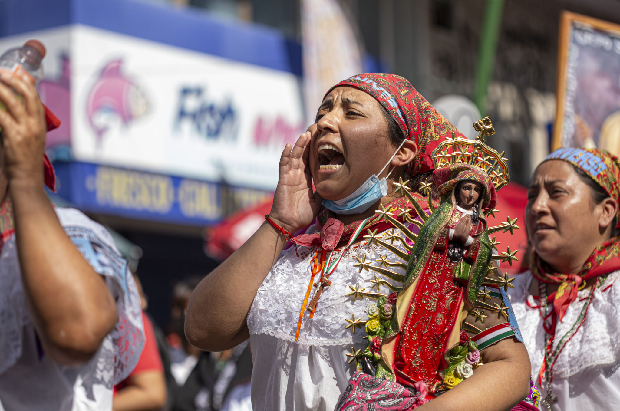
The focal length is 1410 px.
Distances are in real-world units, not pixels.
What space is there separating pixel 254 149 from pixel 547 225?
1698 centimetres

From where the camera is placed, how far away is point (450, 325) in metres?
3.91

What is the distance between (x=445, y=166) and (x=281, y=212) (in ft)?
2.20

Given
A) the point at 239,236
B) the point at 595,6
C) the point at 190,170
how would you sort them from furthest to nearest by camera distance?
the point at 595,6
the point at 190,170
the point at 239,236

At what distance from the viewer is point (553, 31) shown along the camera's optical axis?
31.1 metres

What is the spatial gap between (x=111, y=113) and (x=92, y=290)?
635 inches

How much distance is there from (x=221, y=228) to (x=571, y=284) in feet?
30.3

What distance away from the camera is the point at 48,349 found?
401 centimetres

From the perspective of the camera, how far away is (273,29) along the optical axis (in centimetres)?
2558

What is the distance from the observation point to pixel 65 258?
385cm

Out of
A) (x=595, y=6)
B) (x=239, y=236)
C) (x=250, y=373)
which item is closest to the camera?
(x=250, y=373)

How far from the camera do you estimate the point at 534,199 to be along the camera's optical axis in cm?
638

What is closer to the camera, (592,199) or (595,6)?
(592,199)

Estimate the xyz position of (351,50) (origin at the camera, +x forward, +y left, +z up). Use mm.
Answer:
(22891, -676, 2519)

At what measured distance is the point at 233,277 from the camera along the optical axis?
4578 millimetres

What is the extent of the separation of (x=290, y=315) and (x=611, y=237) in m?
2.52

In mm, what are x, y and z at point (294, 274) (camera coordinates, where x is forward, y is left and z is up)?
(4562, 49, -223)

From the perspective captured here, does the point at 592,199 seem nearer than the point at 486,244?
No

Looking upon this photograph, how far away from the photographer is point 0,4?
21.0m

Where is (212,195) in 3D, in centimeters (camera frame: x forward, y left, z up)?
(2211, 152, 16)

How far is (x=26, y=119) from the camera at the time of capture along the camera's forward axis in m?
3.86

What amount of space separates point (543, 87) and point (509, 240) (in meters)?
20.9

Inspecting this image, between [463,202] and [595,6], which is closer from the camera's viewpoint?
[463,202]
